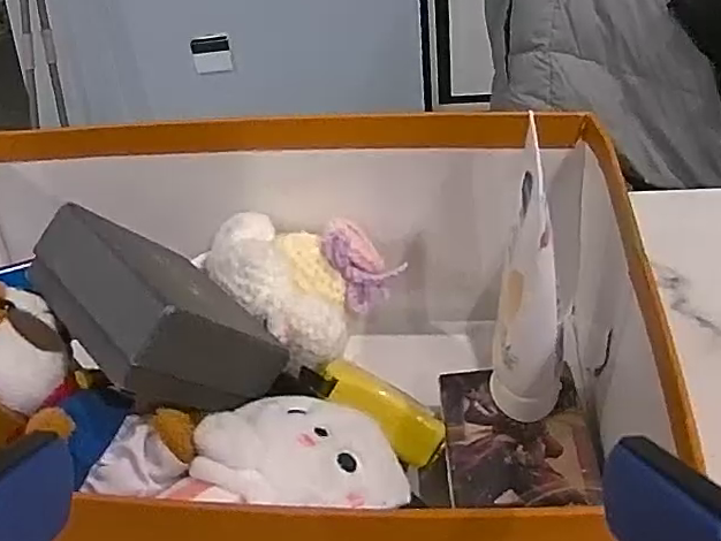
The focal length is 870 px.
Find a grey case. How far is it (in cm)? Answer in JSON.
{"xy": [150, 314], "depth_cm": 26.9}
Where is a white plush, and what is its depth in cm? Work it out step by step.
Location: (300, 441)
Endpoints: (195, 448), (396, 454)
Size in pixels = √((396 - 195)² + (454 - 448)²) = 201 px
Actual size ≈ 7.0 cm
Depth = focal length × actual size / size in pixels = 870 × 7.0 / 201 = 30.3 cm
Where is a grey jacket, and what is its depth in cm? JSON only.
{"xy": [622, 4], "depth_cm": 82.1}
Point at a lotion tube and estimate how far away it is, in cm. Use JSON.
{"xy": [530, 291], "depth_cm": 29.5}
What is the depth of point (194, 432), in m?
0.283
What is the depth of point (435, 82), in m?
1.985
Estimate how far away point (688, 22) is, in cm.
76.8
